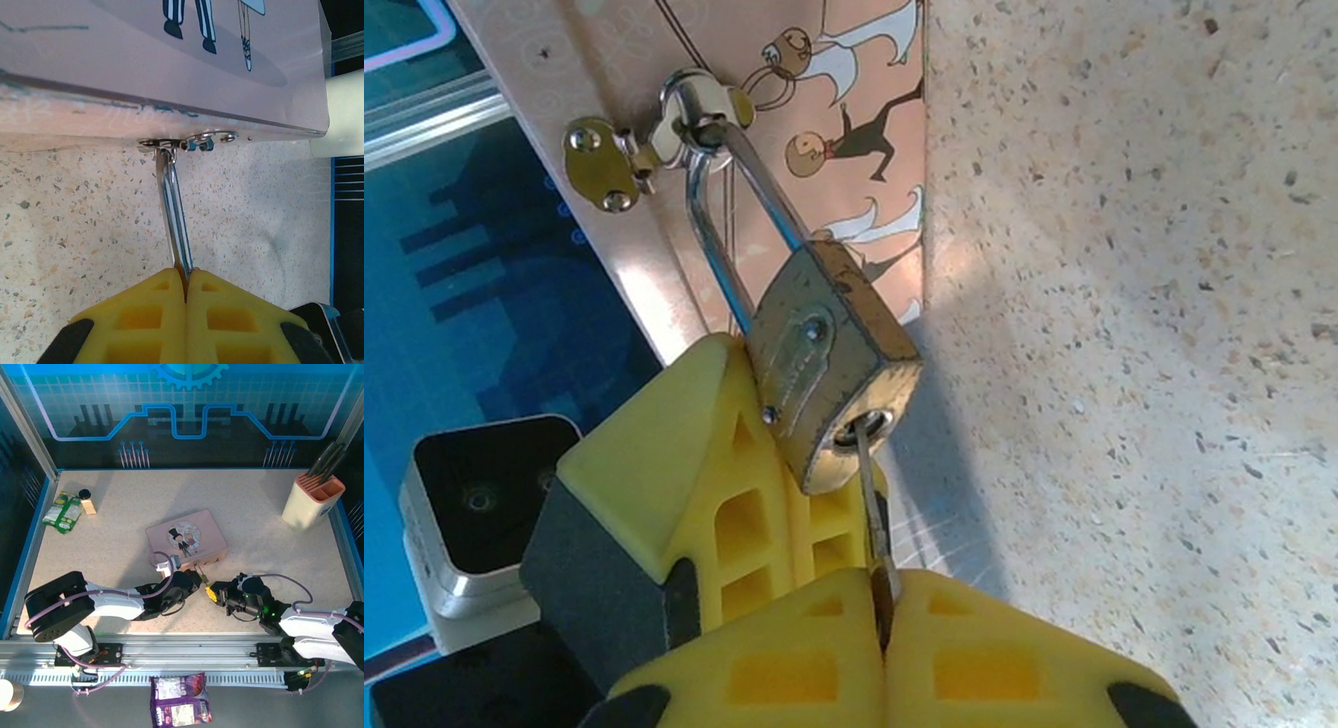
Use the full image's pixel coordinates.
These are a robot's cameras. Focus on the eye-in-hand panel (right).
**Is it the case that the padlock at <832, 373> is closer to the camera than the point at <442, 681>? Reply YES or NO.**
YES.

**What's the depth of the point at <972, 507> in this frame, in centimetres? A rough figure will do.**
About 31 centimetres.

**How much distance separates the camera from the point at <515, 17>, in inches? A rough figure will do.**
About 4 inches.

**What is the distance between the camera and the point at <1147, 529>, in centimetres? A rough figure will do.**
About 17 centimetres.

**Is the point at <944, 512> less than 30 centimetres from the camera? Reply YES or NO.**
NO.

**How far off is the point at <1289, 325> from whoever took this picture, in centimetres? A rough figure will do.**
About 10 centimetres.

